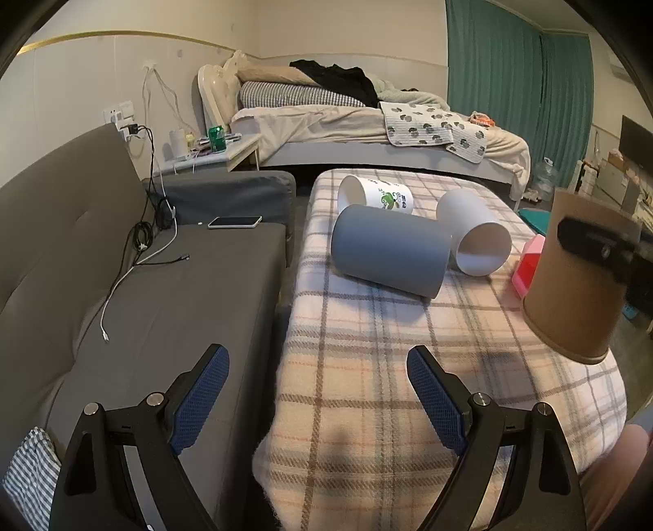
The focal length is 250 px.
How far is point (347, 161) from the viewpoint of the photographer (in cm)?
131.6

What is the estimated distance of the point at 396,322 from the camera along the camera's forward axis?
20.4cm

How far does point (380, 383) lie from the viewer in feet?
0.538

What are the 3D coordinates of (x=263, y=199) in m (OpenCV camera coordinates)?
(-0.164, -0.244, 0.727)

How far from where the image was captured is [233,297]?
0.510 meters

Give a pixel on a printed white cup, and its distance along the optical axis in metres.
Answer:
(376, 196), 0.269 metres

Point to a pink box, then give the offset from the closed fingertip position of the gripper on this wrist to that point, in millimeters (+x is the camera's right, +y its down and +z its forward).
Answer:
(529,266), offset (222, -49, 63)

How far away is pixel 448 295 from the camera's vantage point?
22.5cm

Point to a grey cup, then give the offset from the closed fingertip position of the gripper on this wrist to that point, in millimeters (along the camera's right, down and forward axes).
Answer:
(388, 253), offset (58, -56, 69)

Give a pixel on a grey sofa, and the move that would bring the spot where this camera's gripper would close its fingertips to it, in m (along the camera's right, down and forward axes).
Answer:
[184, 294], offset (-0.303, -0.001, 0.386)

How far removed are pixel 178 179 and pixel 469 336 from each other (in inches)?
34.83

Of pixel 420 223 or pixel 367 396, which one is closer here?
pixel 367 396

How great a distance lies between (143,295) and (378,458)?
2.030 feet

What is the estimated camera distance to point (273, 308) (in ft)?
1.800

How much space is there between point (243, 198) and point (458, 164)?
1.295 meters

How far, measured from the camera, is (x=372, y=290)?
0.233 m

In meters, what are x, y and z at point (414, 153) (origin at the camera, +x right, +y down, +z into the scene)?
(0.565, -0.732, 1.243)

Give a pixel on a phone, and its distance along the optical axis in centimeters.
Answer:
(235,221), 74.0 centimeters

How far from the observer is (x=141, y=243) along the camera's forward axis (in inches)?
25.67

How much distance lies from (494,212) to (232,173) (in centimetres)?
73.6

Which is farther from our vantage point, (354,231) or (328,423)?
(354,231)

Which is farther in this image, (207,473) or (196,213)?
(196,213)

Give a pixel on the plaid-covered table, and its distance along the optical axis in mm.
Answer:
(367, 368), 174 mm
